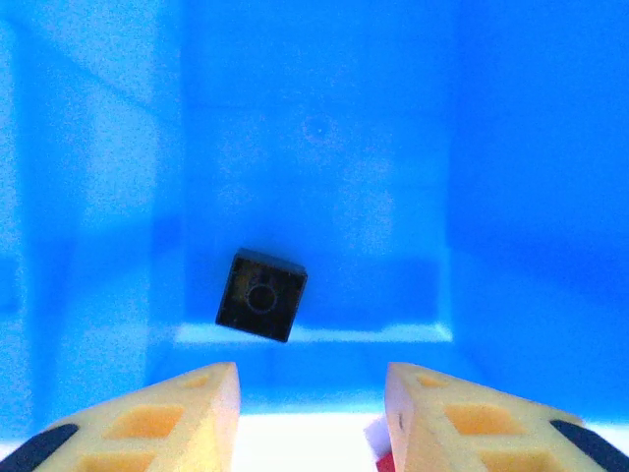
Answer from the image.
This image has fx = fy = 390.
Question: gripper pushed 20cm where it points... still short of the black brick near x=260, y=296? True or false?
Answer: false

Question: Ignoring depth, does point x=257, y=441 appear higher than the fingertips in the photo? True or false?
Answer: False.

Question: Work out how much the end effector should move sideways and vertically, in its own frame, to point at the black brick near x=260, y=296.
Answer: The gripper should go 2.1cm left and 2.2cm down.

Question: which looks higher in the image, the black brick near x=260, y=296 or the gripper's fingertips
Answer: In the image, the black brick near x=260, y=296 appears higher than the gripper's fingertips.

